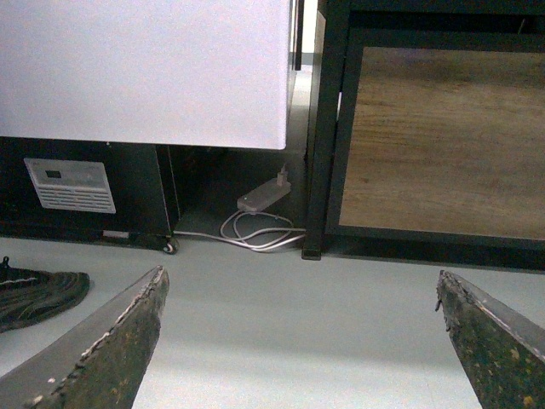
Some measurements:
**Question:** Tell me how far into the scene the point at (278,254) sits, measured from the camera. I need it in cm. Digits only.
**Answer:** 94.5

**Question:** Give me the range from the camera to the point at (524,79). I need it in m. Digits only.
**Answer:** 0.640

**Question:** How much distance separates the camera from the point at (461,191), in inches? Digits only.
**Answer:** 31.1

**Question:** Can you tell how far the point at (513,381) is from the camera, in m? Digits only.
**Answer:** 0.072

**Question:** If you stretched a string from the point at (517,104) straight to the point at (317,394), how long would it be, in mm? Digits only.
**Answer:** 689

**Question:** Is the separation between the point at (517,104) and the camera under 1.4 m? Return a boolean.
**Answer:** true

